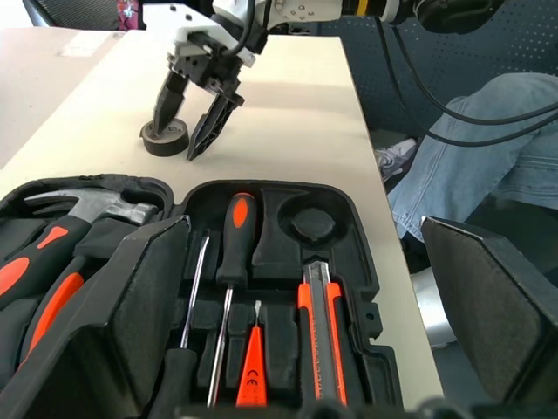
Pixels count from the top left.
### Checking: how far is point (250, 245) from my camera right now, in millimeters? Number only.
257

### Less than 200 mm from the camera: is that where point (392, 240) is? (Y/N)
N

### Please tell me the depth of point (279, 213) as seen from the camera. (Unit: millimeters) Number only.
278

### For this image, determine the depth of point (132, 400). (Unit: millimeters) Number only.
69

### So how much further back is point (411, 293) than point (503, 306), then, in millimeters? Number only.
188

